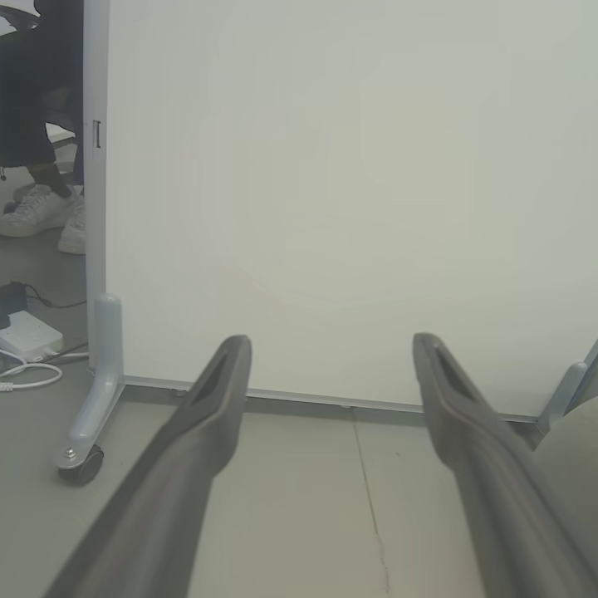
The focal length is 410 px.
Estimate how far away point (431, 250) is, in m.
0.706
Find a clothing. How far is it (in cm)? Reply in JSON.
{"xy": [26, 63], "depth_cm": 117.3}
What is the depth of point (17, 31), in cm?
116.9
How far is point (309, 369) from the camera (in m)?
0.797
